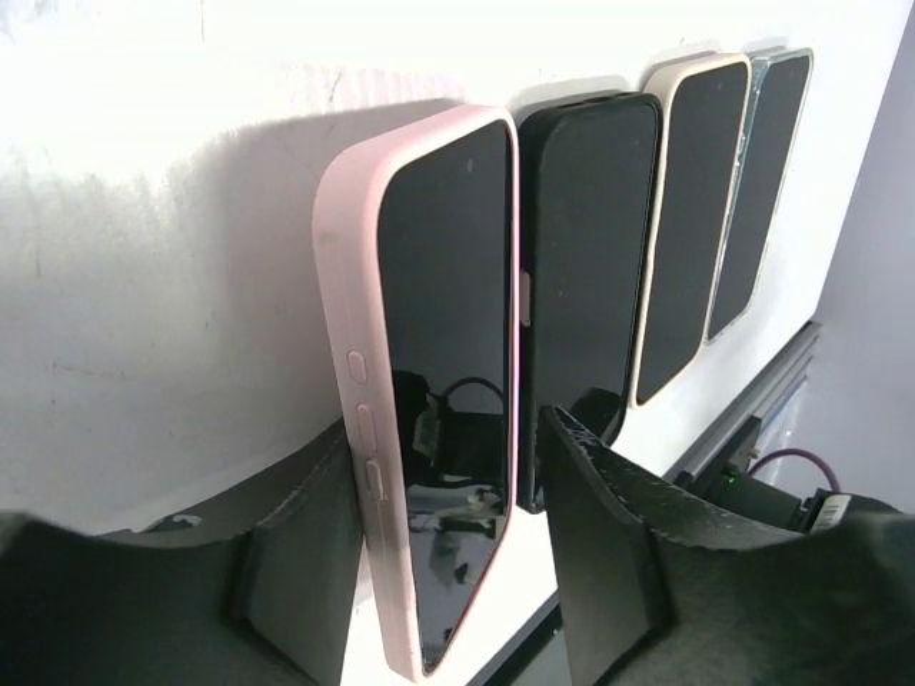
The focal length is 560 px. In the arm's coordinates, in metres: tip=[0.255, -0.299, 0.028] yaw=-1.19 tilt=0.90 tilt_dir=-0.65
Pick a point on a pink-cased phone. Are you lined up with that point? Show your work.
Pink-cased phone: at (358, 177)
Going straight down, the gripper lands at: (450, 414)
Error right in the image ≈ -0.027 m
Error up in the image ≈ 0.066 m
Image right, in the arm's axes = (cos(yaw), sin(yaw)) = (cos(-1.19), sin(-1.19)) = (0.372, -0.928)
Image up, in the arm's axes = (-sin(yaw), cos(yaw)) = (0.928, 0.372)
Move = error right × image right + error up × image up = -0.027 × (0.372, -0.928) + 0.066 × (0.928, 0.372) = (0.051, 0.050) m
Goal = tip + move = (0.255, -0.299) + (0.051, 0.050) = (0.306, -0.249) m
Distance to move = √(0.051² + 0.050²) = 0.071 m
Lined up (within 0.02 m)? 0.071 ≥ 0.02, so no
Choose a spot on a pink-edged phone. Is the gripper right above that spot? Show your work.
Pink-edged phone: at (415, 225)
Going straight down, the gripper lands at: (450, 414)
Error right in the image ≈ -0.011 m
Error up in the image ≈ 0.053 m
Image right, in the arm's axes = (cos(yaw), sin(yaw)) = (cos(-1.19), sin(-1.19)) = (0.372, -0.928)
Image up, in the arm's axes = (-sin(yaw), cos(yaw)) = (0.928, 0.372)
Move = error right × image right + error up × image up = -0.011 × (0.372, -0.928) + 0.053 × (0.928, 0.372) = (0.045, 0.030) m
Goal = tip + move = (0.255, -0.299) + (0.045, 0.030) = (0.300, -0.269) m
Distance to move = √(0.045² + 0.030²) = 0.054 m
Lined up (within 0.02 m)? 0.054 ≥ 0.02, so no
